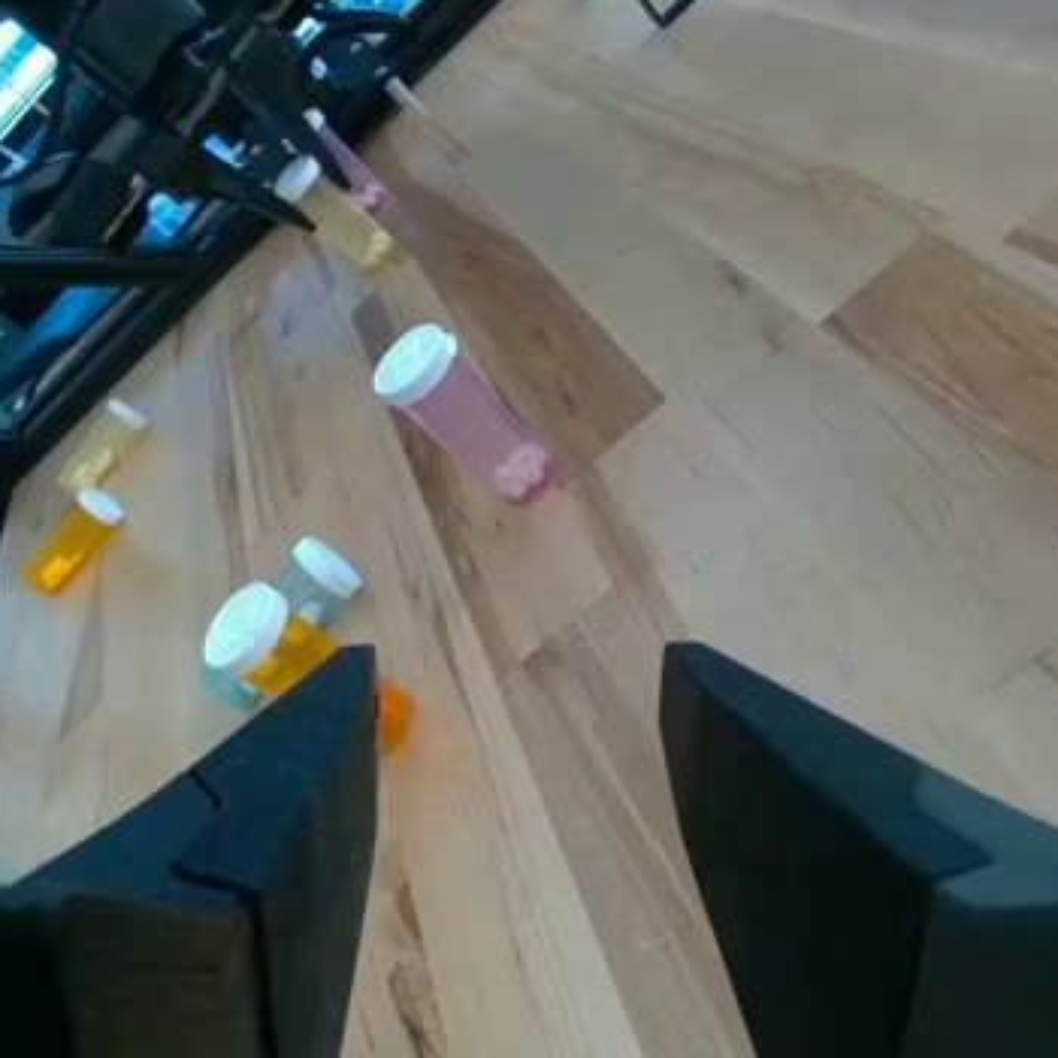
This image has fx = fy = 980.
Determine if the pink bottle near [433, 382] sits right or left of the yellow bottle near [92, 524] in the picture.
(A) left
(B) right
B
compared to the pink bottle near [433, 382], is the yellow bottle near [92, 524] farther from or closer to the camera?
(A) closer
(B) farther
B
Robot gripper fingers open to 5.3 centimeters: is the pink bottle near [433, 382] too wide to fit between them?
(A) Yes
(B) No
B
